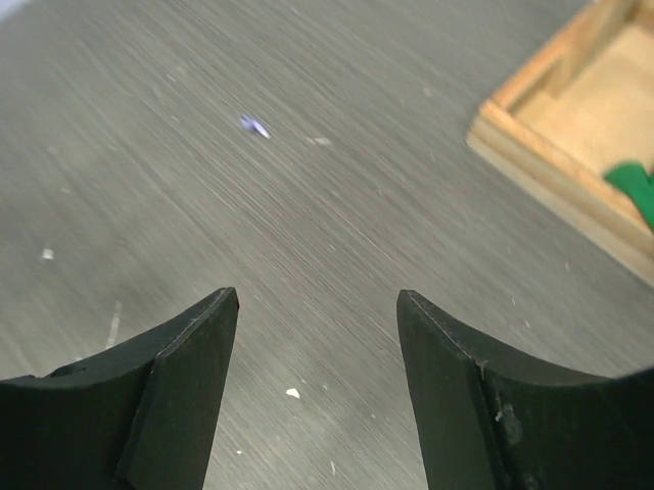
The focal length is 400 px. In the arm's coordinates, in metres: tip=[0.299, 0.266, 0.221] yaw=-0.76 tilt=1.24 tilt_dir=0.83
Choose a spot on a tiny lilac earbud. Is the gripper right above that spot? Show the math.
Tiny lilac earbud: pixel (254, 127)
Where the gripper would land: (336, 357)
Gap right in the picture ~ -0.080 m
Gap up in the picture ~ 0.230 m
Picture right, in the arm's axes = (cos(yaw), sin(yaw)) = (cos(-0.76), sin(-0.76)) = (0.725, -0.689)
Picture up, in the arm's axes = (-sin(yaw), cos(yaw)) = (0.689, 0.725)
Move = gap right * picture right + gap up * picture up = -0.080 * (0.725, -0.689) + 0.230 * (0.689, 0.725) = (0.100, 0.222) m
New position = tip + move = (0.299, 0.266) + (0.100, 0.222) = (0.399, 0.488) m
Distance to move = sqrt(0.100**2 + 0.222**2) = 0.243 m
Lined up (within 0.02 m)? 0.243 >= 0.02, so no
